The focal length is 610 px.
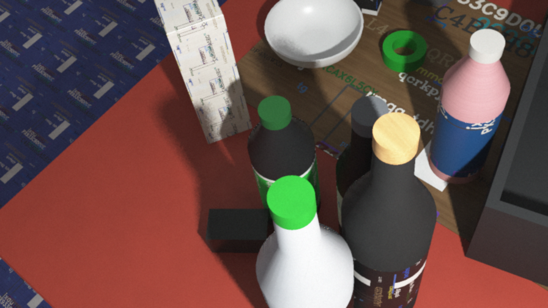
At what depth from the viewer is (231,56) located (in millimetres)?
657

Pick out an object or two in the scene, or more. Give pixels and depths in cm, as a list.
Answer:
- block [238, 230]: 66.1 cm
- bottle [303, 253]: 41.3 cm

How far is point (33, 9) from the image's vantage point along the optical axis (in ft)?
7.191

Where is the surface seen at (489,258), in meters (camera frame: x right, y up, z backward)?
(0.224, -0.109, -0.632)

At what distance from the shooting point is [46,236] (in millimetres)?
726

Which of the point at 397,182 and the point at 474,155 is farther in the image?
the point at 474,155

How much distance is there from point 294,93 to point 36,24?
1653mm

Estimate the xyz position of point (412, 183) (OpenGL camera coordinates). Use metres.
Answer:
(0.099, -0.021, -0.435)

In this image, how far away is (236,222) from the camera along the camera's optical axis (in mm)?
666

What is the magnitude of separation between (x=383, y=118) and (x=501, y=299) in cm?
32.9

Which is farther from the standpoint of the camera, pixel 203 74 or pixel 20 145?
pixel 20 145

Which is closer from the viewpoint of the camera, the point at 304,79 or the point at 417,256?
the point at 417,256

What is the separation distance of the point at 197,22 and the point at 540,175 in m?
0.418

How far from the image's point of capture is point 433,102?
0.762m

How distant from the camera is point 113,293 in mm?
678

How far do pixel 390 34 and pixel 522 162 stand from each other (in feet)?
0.780

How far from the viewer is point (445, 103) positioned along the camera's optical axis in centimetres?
60.1

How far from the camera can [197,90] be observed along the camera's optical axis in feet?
2.235
